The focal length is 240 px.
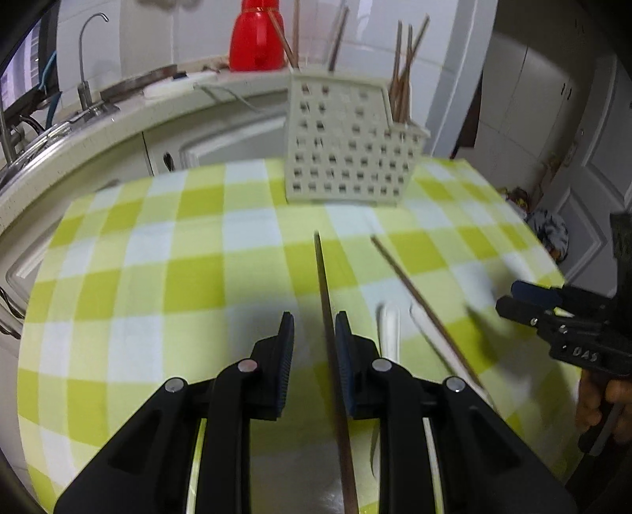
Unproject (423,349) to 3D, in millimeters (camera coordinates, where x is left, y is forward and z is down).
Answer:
(-89, 177, 73)

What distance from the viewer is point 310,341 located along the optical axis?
174mm

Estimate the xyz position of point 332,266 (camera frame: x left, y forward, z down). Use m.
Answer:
(-0.016, 0.221, 0.006)

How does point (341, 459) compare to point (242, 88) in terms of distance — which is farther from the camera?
point (242, 88)

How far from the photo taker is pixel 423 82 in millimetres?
371

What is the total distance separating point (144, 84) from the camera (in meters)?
0.326

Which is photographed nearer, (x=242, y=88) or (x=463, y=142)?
(x=242, y=88)

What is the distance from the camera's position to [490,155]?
1594 mm

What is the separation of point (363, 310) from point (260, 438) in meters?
0.128

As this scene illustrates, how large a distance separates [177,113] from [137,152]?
3.89 inches

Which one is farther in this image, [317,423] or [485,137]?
[485,137]

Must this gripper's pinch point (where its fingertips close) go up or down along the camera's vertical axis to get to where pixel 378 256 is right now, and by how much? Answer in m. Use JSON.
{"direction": "up", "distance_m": 0.039}

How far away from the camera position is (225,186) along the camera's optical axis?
282mm

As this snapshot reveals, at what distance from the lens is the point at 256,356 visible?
0.293 feet

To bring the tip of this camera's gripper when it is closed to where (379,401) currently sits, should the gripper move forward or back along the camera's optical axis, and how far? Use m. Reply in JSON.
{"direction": "back", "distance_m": 0.067}

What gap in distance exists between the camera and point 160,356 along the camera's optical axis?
0.147 meters

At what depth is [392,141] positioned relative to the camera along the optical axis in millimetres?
216

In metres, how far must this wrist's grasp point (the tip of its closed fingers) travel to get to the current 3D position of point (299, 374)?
0.053

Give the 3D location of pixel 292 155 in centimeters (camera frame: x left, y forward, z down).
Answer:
(2.2, 22.1, -10.1)

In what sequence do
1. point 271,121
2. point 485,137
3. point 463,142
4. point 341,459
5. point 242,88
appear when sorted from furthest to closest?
point 485,137 > point 463,142 > point 271,121 > point 242,88 > point 341,459

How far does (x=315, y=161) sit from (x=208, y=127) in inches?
12.80

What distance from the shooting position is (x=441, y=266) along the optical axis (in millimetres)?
238

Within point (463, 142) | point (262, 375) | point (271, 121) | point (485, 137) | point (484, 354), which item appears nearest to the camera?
point (262, 375)

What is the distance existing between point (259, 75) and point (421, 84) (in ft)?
1.121

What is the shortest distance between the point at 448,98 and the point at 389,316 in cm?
64.2

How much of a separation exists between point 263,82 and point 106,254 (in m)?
0.432

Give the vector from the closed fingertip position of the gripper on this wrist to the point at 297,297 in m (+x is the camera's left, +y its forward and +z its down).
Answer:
(0.014, 0.067, -0.005)
